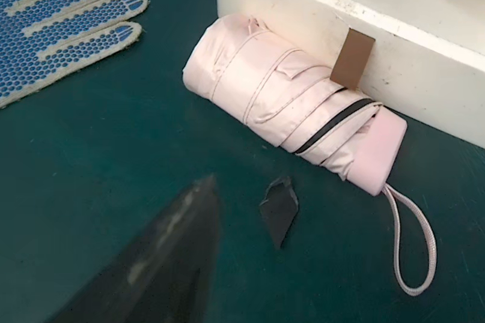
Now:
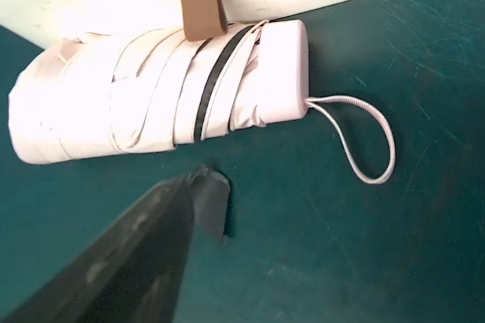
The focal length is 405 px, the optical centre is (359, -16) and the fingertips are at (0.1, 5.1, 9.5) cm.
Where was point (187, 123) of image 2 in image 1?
[302, 137]
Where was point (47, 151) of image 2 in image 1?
[203, 82]
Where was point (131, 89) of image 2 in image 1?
[282, 85]
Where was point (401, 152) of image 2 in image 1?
[436, 282]
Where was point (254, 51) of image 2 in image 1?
[369, 121]
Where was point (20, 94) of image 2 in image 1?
[212, 32]
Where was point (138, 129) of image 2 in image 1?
[270, 115]
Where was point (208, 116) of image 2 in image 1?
[318, 143]
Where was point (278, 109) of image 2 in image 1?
[365, 177]
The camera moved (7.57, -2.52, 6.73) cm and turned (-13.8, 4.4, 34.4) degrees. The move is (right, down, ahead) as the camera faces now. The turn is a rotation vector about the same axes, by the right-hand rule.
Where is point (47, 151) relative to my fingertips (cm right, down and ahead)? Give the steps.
In image 1: (203, 82)
Lens distortion: small
Without the rotation = (203, 82) rotated by (13.8, -4.4, -34.4) degrees = (231, 67)
Parallax in x = 231 - 47 = 184 px
Pixels from centre = 231 - 359 = -128 px
Depth = (focal length * move right - pixels from centre * move ahead) / parallax = (405 * 7.57 - (-128) * 6.73) / 184 = (3065.85 - (-861.44)) / 184 = 3927.29 / 184 = 21.3 cm
Right of the camera ~ -16.5 cm
Down from the camera ~ 8.3 cm
From the fingertips = (right, down, depth) - fingertips = (-16.5, 8.3, 21.3) - (0.1, 5.1, 9.5) = (-16.6, 3.2, 11.8) cm
Is that point where the fingertips would close? no
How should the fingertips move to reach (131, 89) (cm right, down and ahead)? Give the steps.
In image 1: (282, 85)
Lens distortion: small
Without the rotation = (282, 85) rotated by (13.8, -4.4, -34.4) degrees = (296, 25)
Parallax in x = 296 - 131 = 165 px
Pixels from centre = 296 - 359 = -63 px
Depth = (focal length * move right - pixels from centre * move ahead) / parallax = (405 * 7.57 - (-63) * 6.73) / 165 = (3065.85 - (-423.99)) / 165 = 3489.84 / 165 = 21.2 cm
Right of the camera ~ -11.9 cm
Down from the camera ~ 5.2 cm
From the fingertips = (right, down, depth) - fingertips = (-11.9, 5.2, 21.2) - (0.1, 5.1, 9.5) = (-12.0, 0.1, 11.7) cm
Is that point where the fingertips would close? no
